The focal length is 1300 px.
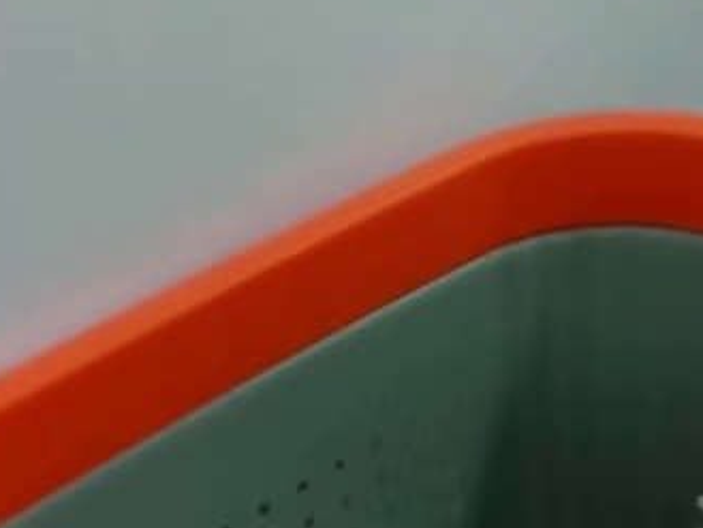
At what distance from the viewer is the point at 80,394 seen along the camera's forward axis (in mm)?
229

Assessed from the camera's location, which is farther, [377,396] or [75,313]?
[377,396]

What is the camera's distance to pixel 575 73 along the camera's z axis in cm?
31.9

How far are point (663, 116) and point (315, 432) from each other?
9.8cm

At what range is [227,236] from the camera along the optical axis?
0.257m

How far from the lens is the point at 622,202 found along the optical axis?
281mm

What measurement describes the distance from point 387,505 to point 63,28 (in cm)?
13.2

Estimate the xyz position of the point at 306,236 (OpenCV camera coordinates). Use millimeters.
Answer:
(-9, -6, 259)

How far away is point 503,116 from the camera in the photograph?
0.304 metres

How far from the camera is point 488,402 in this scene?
0.303 m

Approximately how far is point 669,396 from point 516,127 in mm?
70

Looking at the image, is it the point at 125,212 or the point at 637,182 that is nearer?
the point at 125,212

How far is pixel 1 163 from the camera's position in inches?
8.65

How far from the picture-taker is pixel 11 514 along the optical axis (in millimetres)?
225

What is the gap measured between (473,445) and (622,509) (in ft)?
0.140

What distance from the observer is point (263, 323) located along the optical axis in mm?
252

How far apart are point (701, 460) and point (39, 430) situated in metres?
0.155

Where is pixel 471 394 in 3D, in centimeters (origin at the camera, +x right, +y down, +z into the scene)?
(2.8, 3.0, 29.9)

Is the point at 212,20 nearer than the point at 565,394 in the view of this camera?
Yes

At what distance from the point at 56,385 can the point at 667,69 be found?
193 millimetres

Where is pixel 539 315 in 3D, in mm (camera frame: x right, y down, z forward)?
(43, 12, 298)
